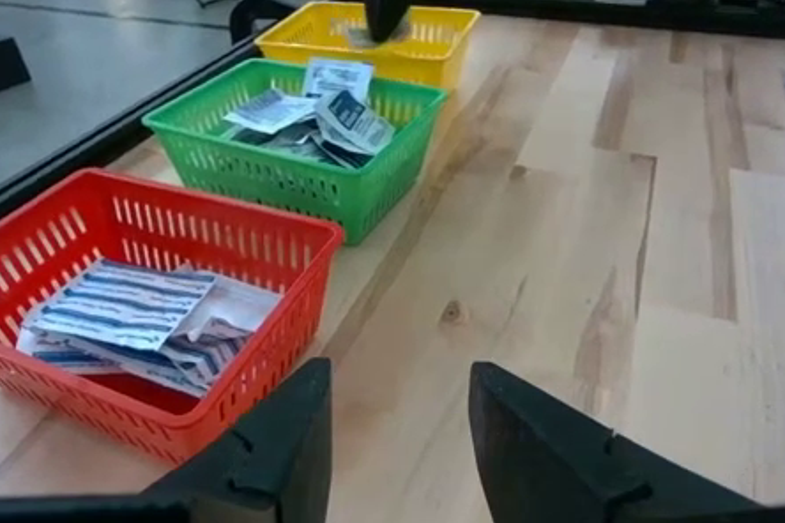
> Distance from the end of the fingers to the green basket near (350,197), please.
Approximately 20.8 cm
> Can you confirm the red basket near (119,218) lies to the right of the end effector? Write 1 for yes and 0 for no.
0
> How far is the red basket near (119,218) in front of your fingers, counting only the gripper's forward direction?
Approximately 19.5 cm
